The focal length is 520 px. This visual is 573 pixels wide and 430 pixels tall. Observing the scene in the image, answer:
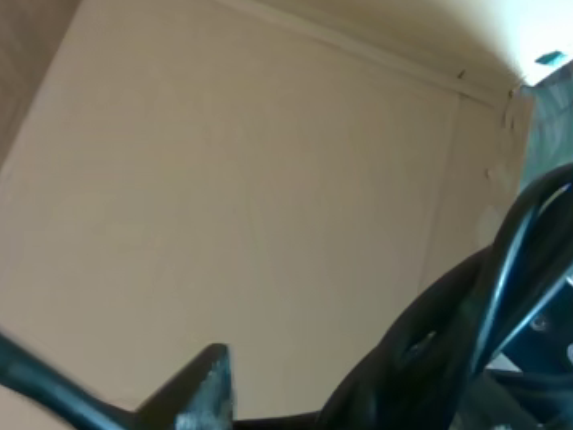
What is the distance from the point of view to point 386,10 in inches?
31.43

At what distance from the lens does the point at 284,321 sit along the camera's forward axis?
0.816 m

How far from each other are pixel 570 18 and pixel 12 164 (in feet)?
2.757

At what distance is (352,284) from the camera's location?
837mm

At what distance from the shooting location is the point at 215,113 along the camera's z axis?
84.2 centimetres

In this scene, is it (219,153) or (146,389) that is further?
(219,153)

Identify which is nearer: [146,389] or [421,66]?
[146,389]

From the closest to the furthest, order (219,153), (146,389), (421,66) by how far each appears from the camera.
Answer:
(146,389)
(219,153)
(421,66)

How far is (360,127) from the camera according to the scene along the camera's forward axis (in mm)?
874

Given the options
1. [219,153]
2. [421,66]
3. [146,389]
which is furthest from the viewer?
[421,66]

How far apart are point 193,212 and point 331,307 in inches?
10.26

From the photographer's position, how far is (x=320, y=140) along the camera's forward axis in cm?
86.1

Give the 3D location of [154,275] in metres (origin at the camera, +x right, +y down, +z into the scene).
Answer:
(-0.192, 0.088, 0.800)

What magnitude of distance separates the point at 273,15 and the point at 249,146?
9.35 inches

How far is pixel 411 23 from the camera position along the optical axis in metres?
0.815

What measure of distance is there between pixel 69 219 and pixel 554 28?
77.4cm

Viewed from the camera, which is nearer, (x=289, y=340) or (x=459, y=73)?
(x=289, y=340)

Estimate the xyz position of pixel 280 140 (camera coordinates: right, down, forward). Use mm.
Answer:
(-9, -122, 851)

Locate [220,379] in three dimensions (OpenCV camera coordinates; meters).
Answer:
(-0.010, 0.026, 0.086)

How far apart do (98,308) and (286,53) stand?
494 mm

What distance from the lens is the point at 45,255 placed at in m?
0.783

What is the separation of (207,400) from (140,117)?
79.8 centimetres

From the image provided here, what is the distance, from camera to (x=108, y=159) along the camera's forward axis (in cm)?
81.2
